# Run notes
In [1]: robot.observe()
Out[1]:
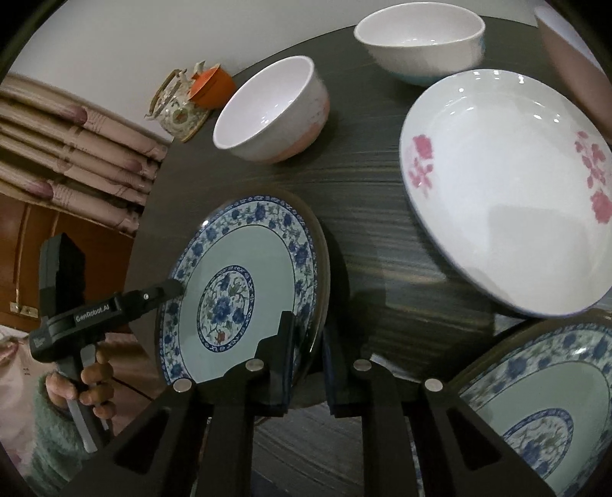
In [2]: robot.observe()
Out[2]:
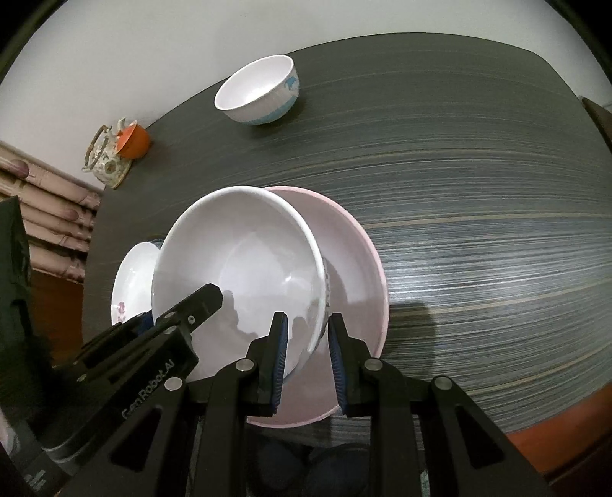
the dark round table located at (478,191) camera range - 190 millimeters
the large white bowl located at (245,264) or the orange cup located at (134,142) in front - the large white bowl
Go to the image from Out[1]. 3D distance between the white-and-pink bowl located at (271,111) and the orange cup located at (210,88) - 198 millimeters
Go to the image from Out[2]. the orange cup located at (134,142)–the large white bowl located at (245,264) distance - 495 millimeters
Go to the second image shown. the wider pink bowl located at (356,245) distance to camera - 167 millimeters
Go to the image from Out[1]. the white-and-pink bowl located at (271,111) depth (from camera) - 218 millimeters
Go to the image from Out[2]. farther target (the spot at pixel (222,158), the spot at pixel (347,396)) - the spot at pixel (222,158)
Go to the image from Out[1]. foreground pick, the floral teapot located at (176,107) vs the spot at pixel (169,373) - the spot at pixel (169,373)
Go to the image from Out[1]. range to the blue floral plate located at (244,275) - 177 millimeters
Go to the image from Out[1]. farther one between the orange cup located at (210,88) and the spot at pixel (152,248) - the spot at pixel (152,248)
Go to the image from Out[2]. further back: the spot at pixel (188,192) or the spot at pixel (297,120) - the spot at pixel (188,192)
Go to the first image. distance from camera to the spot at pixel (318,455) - 136 millimeters
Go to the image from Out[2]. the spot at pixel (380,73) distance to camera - 252 millimeters
